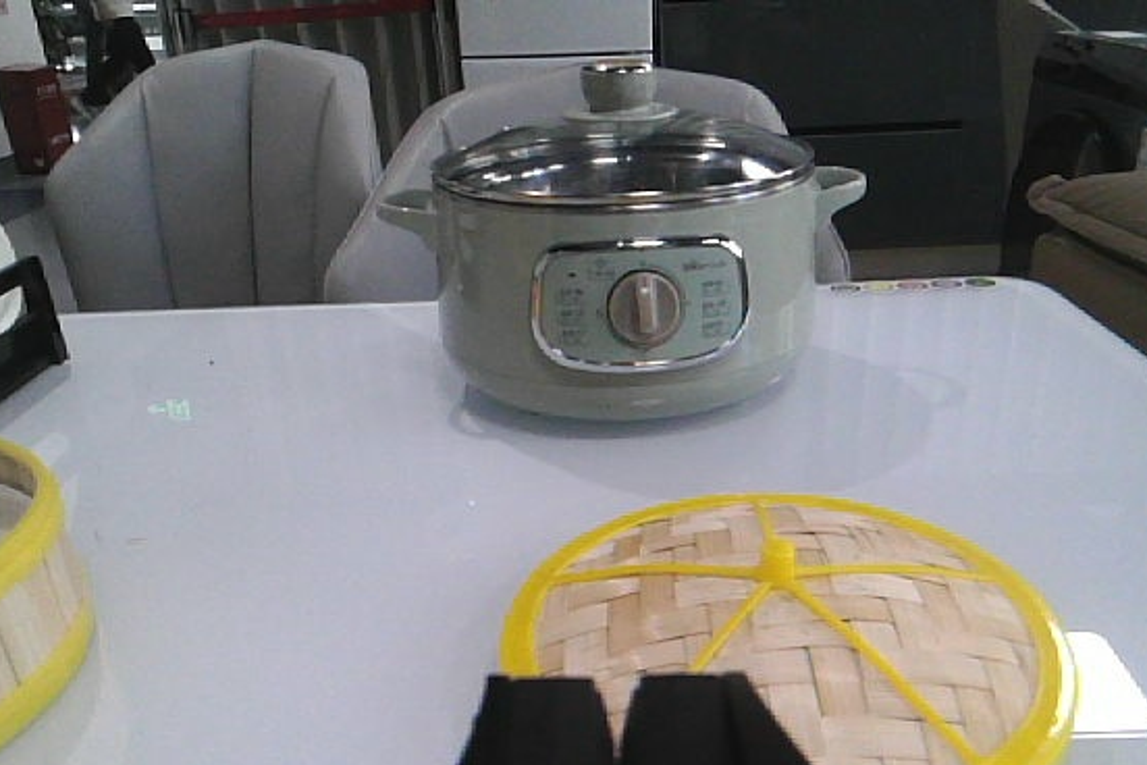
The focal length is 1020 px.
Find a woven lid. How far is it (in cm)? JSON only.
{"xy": [801, 635], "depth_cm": 36.9}
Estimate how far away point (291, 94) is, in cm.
143.5
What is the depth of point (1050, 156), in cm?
201.5
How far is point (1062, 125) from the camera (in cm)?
197.3
